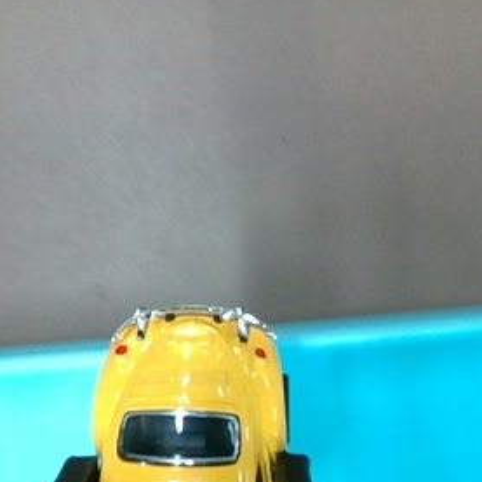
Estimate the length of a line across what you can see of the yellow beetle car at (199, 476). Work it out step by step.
Physical span ≈ 3.6 cm
Edges: (101, 476), (272, 476)
Apparent span = 272 − 101 = 171 px
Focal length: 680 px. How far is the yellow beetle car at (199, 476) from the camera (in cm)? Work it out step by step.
Depth = focal length × physical span ÷ apparent span = 680 × 3.6 ÷ 171 = 14.3 cm
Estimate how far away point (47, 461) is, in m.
0.317
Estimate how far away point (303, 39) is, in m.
0.314
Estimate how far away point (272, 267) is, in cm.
31.4
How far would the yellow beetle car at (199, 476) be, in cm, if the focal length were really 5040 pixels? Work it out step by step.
Depth = focal length × physical span ÷ apparent span = 5040 × 3.6 ÷ 171 = 106.1 cm
